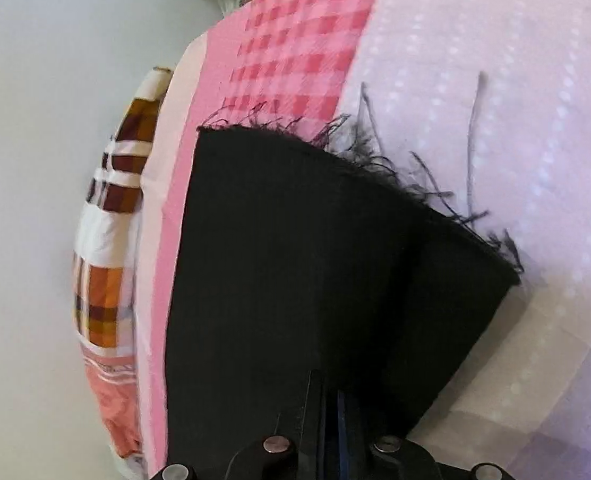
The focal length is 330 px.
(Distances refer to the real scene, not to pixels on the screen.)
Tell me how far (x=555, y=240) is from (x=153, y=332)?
1.518ft

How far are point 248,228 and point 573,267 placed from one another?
0.14 m

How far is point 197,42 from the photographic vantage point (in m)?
0.37

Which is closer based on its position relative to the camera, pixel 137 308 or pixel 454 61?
pixel 454 61

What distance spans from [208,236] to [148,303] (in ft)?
1.04

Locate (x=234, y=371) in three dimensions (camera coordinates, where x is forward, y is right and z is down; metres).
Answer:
(0.176, -0.037, 0.074)

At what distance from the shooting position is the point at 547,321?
0.07m

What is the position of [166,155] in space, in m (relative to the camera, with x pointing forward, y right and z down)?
(0.412, -0.175, -0.118)

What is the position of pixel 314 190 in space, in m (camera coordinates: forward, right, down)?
(0.131, 0.007, -0.020)

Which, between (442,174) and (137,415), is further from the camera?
(137,415)

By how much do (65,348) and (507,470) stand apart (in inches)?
35.49

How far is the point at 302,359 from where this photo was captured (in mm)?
133

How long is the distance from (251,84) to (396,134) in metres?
0.15

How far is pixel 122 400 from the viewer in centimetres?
60.8

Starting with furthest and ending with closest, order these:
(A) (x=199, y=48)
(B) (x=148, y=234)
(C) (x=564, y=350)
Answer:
1. (B) (x=148, y=234)
2. (A) (x=199, y=48)
3. (C) (x=564, y=350)

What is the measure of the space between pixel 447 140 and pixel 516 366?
0.07 meters

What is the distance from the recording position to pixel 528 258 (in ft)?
0.24

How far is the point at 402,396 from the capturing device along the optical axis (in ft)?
0.31

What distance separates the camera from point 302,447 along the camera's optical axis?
0.227 feet

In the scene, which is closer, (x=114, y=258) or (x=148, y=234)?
(x=148, y=234)

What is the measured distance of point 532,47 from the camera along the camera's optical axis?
7.1 centimetres

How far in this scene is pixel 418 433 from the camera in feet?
0.32

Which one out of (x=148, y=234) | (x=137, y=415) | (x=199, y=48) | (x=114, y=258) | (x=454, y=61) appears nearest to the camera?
(x=454, y=61)
